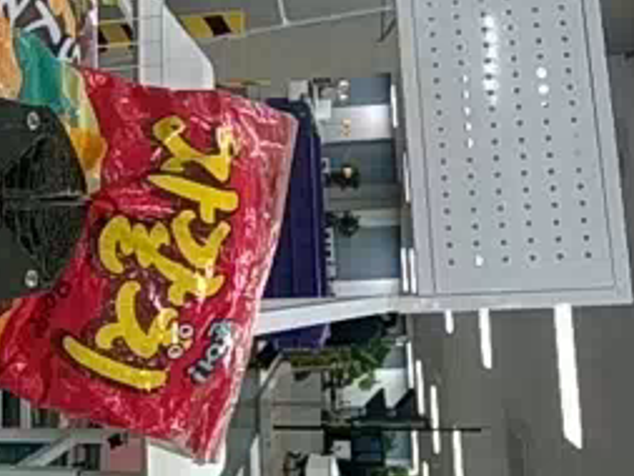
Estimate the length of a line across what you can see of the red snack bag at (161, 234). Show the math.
Physical span ≈ 15.5 cm
Opposite edges: (100, 423), (208, 92)
Span in pixels = sqrt((208 - 100)^2 + (423 - 92)^2) = 348 px
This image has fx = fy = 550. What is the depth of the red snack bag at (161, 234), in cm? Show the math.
Distance = focal length * physical span / span in pixels = 550 * 15.5 / 348 = 24.5 cm
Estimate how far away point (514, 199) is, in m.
0.524
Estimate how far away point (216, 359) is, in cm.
24.2
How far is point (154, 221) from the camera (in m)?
0.237
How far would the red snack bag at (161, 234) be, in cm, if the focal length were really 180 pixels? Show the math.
Distance = focal length * physical span / span in pixels = 180 * 15.5 / 348 = 8.0 cm
